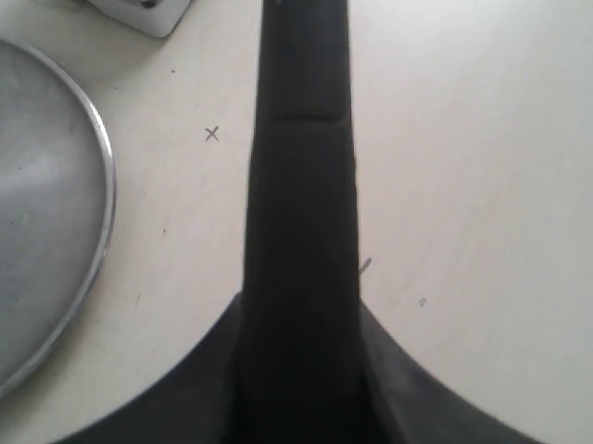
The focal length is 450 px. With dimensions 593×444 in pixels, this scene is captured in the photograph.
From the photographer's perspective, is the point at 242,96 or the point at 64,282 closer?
the point at 64,282

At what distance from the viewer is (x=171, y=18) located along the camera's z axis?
25.0 cm

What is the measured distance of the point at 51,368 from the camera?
0.205 m

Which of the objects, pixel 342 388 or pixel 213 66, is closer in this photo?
pixel 342 388

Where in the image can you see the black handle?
[302,203]

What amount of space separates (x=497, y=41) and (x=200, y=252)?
206 mm

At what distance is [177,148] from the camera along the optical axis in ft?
0.782

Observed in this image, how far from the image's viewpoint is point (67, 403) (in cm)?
20.1

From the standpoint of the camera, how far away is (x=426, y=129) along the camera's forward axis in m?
0.248

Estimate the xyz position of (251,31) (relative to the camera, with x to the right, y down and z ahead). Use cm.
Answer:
(-2.5, -9.7, 26.2)

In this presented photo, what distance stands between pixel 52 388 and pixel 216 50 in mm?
187

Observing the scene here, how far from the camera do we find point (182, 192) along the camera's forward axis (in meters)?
0.231

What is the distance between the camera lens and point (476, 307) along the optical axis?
0.220 metres

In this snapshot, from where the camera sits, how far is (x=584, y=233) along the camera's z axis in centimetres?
23.4

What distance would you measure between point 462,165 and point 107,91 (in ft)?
0.635

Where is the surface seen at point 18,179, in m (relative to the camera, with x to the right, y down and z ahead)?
(-0.136, -0.011, 0.227)

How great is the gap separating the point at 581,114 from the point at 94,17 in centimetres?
27.6
